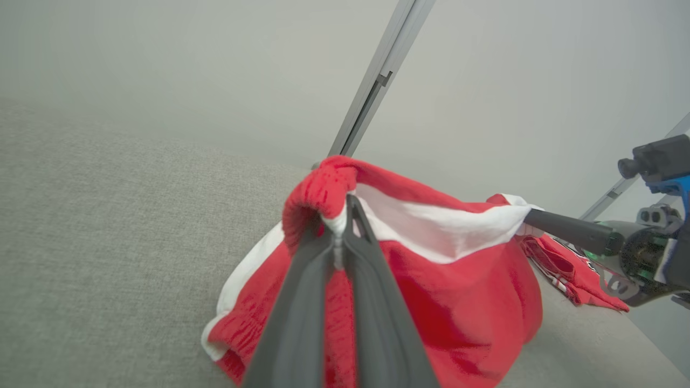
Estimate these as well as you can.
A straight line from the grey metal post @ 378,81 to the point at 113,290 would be 59.4 cm long.
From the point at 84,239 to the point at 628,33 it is 112.3 cm.
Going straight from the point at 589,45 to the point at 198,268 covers 96.6 cm.
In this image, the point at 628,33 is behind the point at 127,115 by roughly 11.0 cm.
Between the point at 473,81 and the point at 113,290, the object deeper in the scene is the point at 473,81.
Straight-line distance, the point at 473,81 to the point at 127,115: 78.8 cm.
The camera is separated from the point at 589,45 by 65.2 cm.
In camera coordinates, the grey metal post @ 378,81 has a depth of 61.4 cm.
